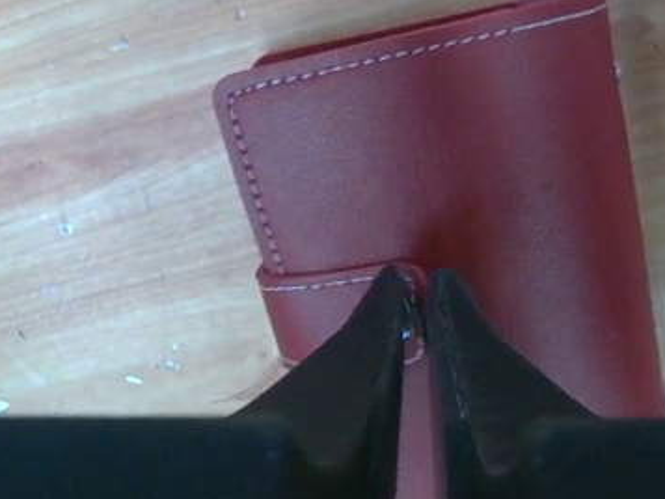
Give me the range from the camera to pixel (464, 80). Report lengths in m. Roughly 0.145 metres from the viewpoint.
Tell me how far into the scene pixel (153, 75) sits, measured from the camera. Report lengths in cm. Depth: 17.7 centimetres.
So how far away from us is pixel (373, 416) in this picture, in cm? About 8.4 centimetres.
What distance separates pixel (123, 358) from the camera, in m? The camera is 0.203 metres from pixel (123, 358).
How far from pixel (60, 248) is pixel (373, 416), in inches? Looks like 5.1 inches.
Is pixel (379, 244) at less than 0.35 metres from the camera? yes
